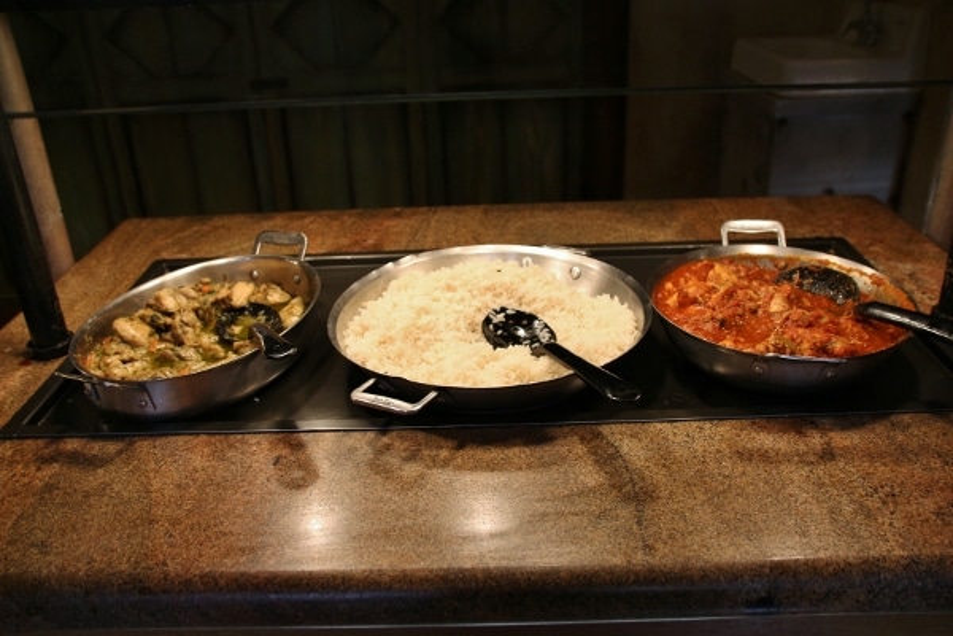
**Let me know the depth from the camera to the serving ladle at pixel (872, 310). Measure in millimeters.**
1412 mm

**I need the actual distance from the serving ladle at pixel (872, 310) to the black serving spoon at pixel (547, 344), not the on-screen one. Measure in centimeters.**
38.5 cm

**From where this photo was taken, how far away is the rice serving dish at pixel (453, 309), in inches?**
60.6 in

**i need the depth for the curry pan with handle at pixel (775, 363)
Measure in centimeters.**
134.7 cm

